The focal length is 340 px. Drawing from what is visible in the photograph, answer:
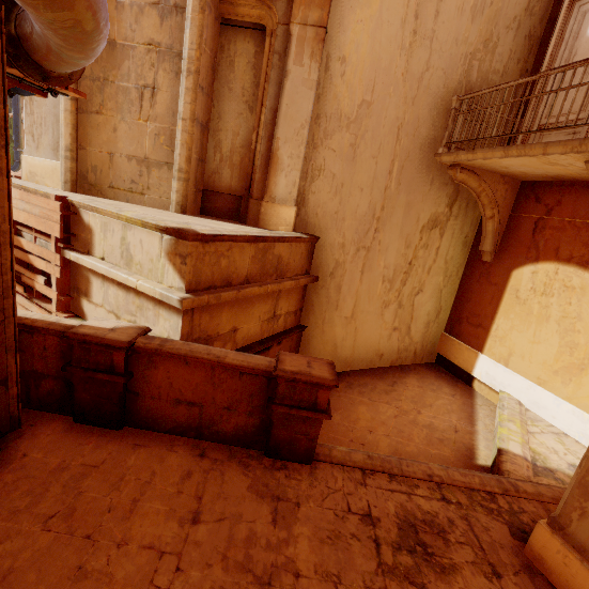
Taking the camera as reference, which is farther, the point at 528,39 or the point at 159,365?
the point at 528,39

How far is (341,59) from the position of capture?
682cm

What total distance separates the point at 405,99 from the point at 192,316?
6.27m

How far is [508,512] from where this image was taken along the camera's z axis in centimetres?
402

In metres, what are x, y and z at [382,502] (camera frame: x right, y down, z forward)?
(0.99, 2.35, 3.80)

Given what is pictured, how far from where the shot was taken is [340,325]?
854 cm

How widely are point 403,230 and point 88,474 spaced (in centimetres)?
746

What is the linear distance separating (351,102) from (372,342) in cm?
555

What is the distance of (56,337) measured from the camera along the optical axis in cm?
394

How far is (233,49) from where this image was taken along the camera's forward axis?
712 centimetres

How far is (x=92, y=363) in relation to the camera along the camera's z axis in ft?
12.8

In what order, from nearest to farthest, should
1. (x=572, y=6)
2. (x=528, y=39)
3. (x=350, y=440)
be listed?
(x=350, y=440) < (x=572, y=6) < (x=528, y=39)

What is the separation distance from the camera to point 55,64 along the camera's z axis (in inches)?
120

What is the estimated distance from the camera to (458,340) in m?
8.79

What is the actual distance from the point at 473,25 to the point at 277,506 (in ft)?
30.8

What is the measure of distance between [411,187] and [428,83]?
2.07 metres

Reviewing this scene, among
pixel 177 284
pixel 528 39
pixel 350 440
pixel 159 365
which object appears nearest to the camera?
pixel 159 365

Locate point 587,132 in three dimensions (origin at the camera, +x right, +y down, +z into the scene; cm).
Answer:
(537, -297, 641)

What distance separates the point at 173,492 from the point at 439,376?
7.34m

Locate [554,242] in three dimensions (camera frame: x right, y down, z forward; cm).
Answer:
(515, -103, 687)

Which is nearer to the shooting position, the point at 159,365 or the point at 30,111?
the point at 159,365

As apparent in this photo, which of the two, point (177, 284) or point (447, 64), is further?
point (447, 64)

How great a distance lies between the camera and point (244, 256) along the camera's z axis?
572 centimetres
